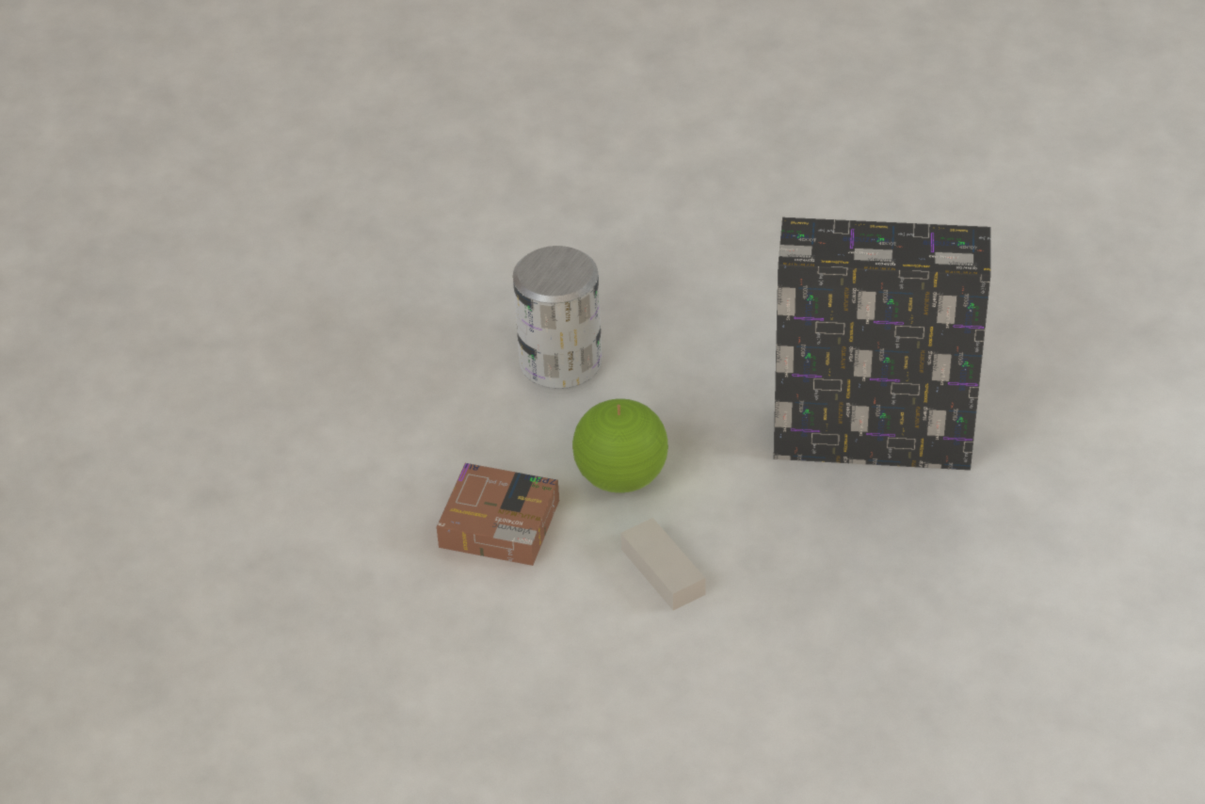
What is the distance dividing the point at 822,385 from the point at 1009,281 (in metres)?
0.308

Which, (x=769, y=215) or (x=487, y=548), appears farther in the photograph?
(x=769, y=215)

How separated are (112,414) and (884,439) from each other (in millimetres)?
678

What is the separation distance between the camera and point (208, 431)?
215.5 cm

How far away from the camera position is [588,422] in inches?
80.80

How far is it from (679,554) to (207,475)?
16.58 inches

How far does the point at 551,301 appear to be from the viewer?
210.3 centimetres

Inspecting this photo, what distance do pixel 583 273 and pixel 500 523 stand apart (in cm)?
24.1

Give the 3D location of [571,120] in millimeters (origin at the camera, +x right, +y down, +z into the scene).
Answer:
(-30, -280, 2454)

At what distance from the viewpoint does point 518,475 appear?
2067 mm

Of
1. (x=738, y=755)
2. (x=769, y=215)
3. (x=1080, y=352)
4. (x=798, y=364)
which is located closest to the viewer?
(x=738, y=755)

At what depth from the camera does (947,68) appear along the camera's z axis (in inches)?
98.25

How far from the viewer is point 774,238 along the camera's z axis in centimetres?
231.5

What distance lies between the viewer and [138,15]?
2607mm

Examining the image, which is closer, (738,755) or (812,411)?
(738,755)

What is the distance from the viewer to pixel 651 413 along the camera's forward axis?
206.2cm

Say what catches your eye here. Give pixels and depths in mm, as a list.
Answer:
- can (557, 316): 2114 mm

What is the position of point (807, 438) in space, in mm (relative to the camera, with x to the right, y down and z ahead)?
(173, 31, 2085)
